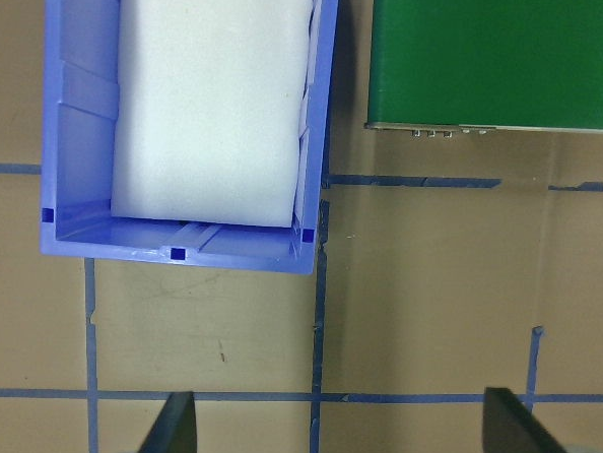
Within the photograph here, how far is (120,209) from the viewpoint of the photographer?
1.471 feet

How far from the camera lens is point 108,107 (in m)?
0.419

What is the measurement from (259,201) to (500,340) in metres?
0.309

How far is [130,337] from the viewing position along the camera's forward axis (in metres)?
0.507

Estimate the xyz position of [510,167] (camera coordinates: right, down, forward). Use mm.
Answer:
(218, -62, 492)

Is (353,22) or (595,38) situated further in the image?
(353,22)

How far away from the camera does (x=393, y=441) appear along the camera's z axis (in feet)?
1.751

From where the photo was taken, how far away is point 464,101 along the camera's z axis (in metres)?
0.411

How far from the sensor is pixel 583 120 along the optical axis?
416mm

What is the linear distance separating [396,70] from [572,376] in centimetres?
39.7

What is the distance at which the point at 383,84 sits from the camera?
0.408m

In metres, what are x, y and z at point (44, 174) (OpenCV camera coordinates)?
(-0.193, -0.039, 0.352)

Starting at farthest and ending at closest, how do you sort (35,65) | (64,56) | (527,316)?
(527,316) > (35,65) > (64,56)

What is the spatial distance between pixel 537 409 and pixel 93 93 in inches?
22.22

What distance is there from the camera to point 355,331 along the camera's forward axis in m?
0.513

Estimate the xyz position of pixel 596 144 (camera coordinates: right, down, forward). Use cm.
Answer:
(30.8, -8.5, 49.1)

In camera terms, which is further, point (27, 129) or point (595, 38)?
point (27, 129)

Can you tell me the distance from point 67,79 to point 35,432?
1.308ft

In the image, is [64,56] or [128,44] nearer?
[64,56]

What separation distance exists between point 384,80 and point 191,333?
1.065ft

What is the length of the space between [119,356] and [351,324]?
0.839 feet

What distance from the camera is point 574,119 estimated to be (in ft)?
1.364

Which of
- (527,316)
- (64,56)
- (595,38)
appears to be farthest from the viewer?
(527,316)
